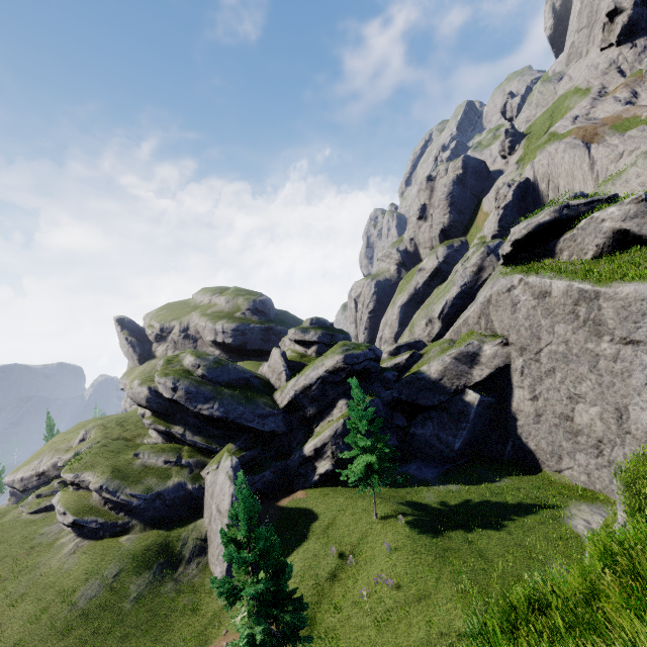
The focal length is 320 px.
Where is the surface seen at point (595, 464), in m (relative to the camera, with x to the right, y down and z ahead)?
(20.44, 10.58, 24.27)

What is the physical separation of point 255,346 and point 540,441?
44186 millimetres

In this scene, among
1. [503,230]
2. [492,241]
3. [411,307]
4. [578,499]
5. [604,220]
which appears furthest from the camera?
[411,307]

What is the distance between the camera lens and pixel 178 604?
23266 millimetres

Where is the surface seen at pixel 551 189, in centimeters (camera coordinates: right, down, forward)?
(3471, -2039, 4925)

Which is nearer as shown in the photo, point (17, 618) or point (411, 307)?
point (17, 618)

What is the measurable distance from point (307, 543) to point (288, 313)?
55.8m

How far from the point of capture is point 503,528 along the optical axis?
22.0m

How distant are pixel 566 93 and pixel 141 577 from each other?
372ft

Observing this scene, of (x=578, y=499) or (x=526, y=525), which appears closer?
(x=526, y=525)

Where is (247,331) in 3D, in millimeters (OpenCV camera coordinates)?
(-13736, 1365, 58219)

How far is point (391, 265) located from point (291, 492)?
56.4 metres

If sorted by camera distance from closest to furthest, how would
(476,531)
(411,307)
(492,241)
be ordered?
(476,531) < (492,241) < (411,307)

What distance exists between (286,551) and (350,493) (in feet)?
22.9

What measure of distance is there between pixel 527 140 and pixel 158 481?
301 ft

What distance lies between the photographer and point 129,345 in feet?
216

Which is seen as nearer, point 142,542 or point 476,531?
point 476,531

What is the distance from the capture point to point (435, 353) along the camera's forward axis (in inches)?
1448

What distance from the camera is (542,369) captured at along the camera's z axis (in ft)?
91.6

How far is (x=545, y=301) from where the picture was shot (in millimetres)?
26953

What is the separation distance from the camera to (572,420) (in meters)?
26.1

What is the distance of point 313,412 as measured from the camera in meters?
33.0

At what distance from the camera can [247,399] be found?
34.2 m
